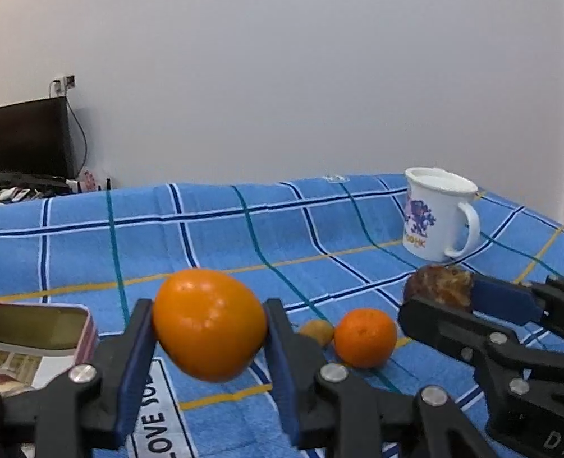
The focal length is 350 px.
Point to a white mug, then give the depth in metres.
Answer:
(438,212), 0.380 metres

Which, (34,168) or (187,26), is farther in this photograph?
(34,168)

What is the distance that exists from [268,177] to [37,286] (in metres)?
1.206

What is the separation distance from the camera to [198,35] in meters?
1.262

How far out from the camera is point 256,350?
103 mm

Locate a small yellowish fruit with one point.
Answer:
(317, 331)

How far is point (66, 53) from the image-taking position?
4.548 ft

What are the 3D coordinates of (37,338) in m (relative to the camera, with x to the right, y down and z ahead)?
(-0.175, 0.084, 0.195)

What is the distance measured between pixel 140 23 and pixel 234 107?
0.625m

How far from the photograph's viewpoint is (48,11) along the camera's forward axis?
1.306 meters

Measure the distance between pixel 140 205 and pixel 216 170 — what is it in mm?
1128

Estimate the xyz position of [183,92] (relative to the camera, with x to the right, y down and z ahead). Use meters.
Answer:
(-0.412, -0.601, 1.365)

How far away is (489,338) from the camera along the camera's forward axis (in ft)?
0.339

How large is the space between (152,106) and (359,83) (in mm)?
915

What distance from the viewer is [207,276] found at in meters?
0.108

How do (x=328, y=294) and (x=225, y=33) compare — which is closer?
(x=328, y=294)

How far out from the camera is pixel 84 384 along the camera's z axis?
0.216 feet

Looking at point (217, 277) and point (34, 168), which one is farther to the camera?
point (34, 168)

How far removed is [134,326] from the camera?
0.307 feet

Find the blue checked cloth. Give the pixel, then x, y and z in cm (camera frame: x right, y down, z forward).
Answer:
(219, 232), at (-7.1, 0.4, 38.3)
